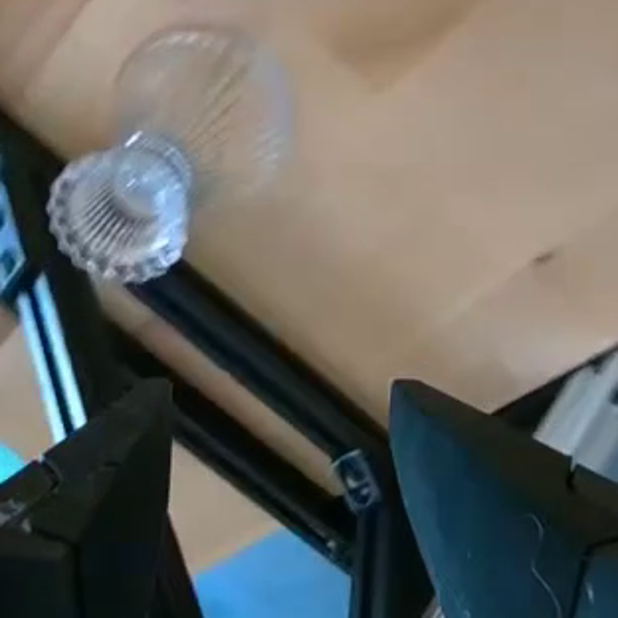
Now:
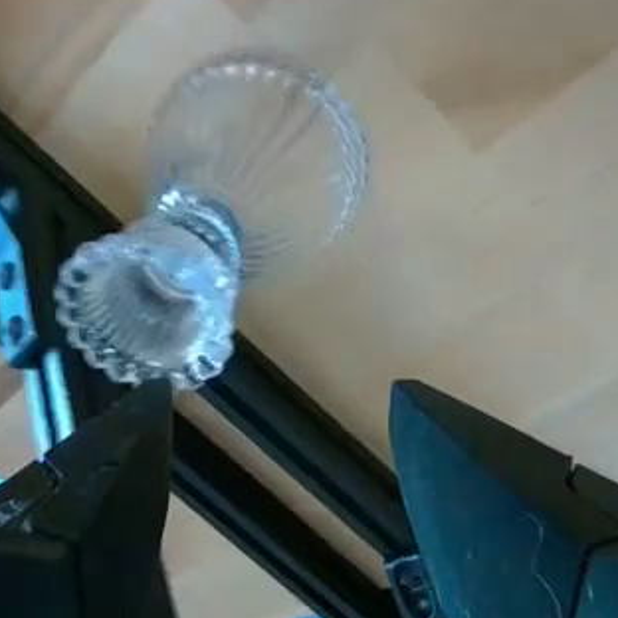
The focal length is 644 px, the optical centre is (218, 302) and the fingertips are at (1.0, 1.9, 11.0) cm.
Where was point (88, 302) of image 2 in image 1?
[74, 212]
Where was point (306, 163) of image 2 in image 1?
[243, 111]
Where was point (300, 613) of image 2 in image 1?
[272, 528]
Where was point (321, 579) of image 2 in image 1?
[280, 487]
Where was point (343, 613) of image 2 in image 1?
[301, 516]
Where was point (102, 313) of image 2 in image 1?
[85, 222]
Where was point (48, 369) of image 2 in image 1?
[38, 290]
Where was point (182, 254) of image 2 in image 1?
[149, 174]
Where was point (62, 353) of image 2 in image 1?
[50, 276]
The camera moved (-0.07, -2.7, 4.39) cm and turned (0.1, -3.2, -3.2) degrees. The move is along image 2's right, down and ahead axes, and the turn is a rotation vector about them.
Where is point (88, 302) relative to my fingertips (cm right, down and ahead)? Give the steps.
In image 1: (74, 212)
Lens distortion: small
Corrected for the turn = (74, 212) rotated by (-0.1, 3.2, 3.2) degrees = (116, 207)
Disparity in y = 207 - 302 = -95 px
Pixels from centre = 207 - 302 = -95 px
Depth = (focal length · move down - pixels from centre · move ahead) / disparity = (644 · (-2.7) - (-95) · 4.39) / (-95) = (-1738.8 - (-417.05)) / (-95) = -1321.75 / (-95) = 13.9 cm
Right of the camera = (x - centre x) · depth / focal length = (88 - 218) · 13.9 / 644 = -2.8 cm
Down from the camera = (y - centre y) · depth / focal length = (302 - 302) · 13.9 / 644 = 0.0 cm
From the fingertips = (right, down, depth) - fingertips = (-2.8, 0.0, 13.9) - (1.0, 1.9, 11.0) = (-3.8, -1.9, 2.9) cm
Between the fingers? no
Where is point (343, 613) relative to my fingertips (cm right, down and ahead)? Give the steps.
In image 1: (301, 516)
Lens distortion: small
Corrected for the turn = (301, 516) rotated by (-0.1, 3.2, 3.2) degrees = (326, 524)
Disparity in y = 524 - 613 = -89 px
Pixels from centre = 524 - 302 = 222 px
Depth = (focal length · move down - pixels from centre · move ahead) / disparity = (644 · (-2.7) - 222 · 4.39) / (-89) = (-1738.8 - 974.58) / (-89) = -2713.38 / (-89) = 30.5 cm
Right of the camera = (x - centre x) · depth / focal length = (343 - 218) · 30.5 / 644 = 5.9 cm
Down from the camera = (y - centre y) · depth / focal length = (613 - 302) · 30.5 / 644 = 14.7 cm
From the fingertips = (right, down, depth) - fingertips = (5.9, 14.7, 30.5) - (1.0, 1.9, 11.0) = (4.9, 12.8, 19.5) cm
Between the fingers? no
